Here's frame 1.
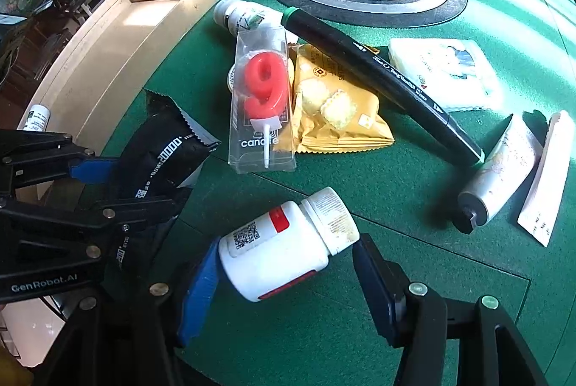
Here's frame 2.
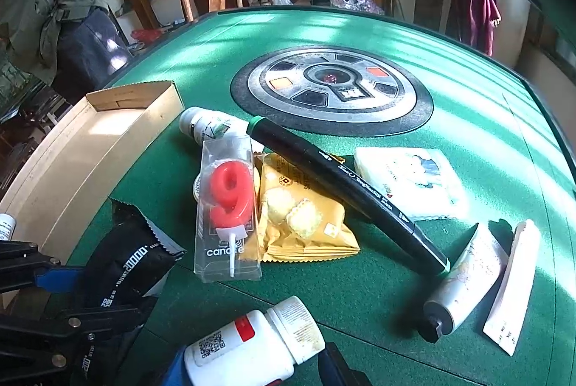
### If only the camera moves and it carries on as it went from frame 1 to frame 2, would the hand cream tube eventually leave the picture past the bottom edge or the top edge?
the bottom edge

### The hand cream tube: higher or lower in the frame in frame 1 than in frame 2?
higher

